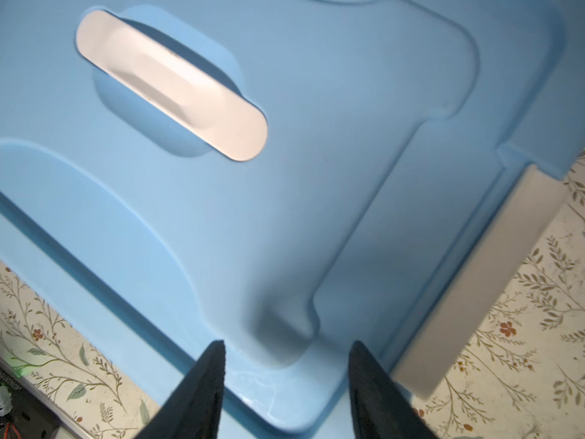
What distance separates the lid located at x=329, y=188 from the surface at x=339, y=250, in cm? Best guess: 2.5 centimetres.
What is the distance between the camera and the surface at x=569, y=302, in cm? Close to 25.1 centimetres.
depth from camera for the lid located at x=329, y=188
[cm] Depth: 10.7 centimetres.
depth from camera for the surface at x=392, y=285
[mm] Maybe 104 millimetres.
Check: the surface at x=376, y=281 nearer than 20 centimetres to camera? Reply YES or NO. YES
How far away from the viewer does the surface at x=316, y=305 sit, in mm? Somewhere near 108 millimetres.
